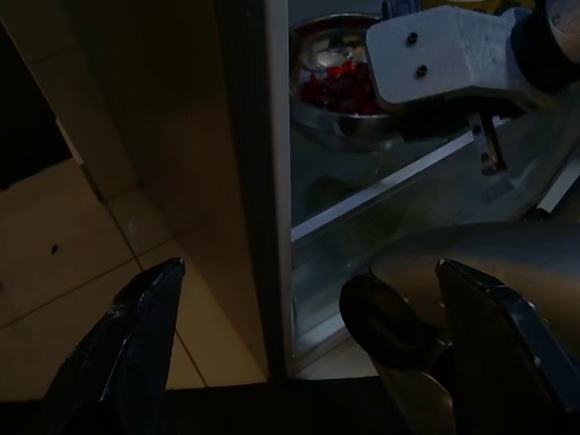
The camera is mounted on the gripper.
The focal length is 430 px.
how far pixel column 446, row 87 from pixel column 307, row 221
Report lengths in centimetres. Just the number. 17.6
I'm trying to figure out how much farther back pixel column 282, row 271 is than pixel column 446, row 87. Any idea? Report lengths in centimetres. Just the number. 10.5
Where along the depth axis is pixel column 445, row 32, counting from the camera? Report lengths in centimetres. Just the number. 22.0
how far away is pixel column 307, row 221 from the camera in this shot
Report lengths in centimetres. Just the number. 37.1
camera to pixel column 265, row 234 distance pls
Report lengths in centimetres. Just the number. 29.1
